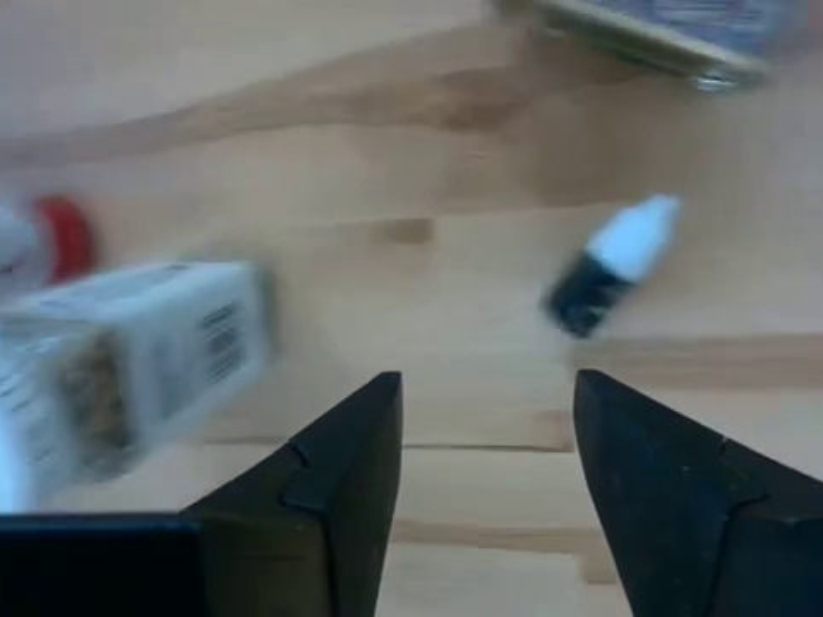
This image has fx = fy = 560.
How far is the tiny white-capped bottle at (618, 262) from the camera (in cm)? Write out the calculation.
Physical size ≈ 1.9 cm
Opposite edges: (592, 236), (639, 282)
Size in the image = √((639 − 592)² + (282 − 236)²) = 66 px
Depth = focal length × physical size / size in the image = 560 × 1.9 / 66 = 16.1 cm
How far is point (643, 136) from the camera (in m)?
0.165
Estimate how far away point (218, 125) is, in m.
0.195
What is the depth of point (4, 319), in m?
0.135
